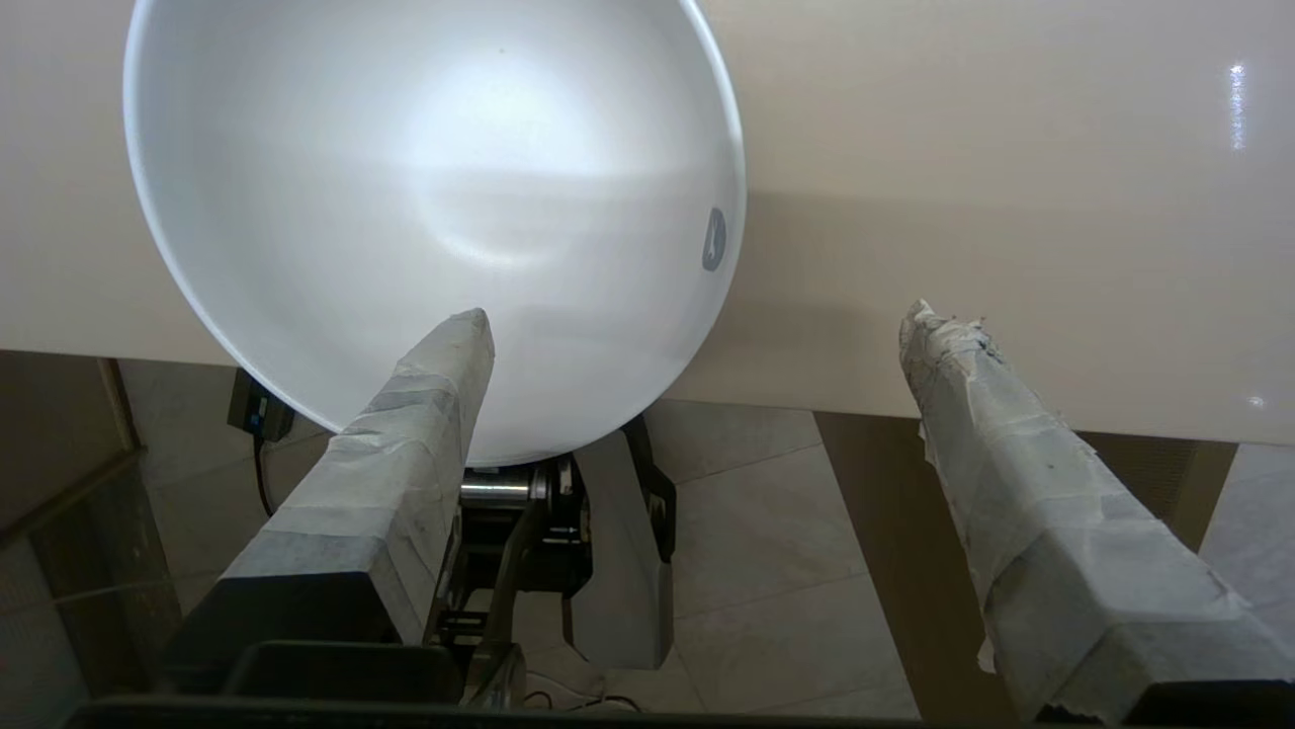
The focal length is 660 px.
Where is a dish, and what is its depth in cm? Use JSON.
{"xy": [405, 152], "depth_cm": 16.3}
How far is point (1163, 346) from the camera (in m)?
0.189
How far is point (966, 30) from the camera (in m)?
0.158
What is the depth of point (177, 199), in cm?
12.6
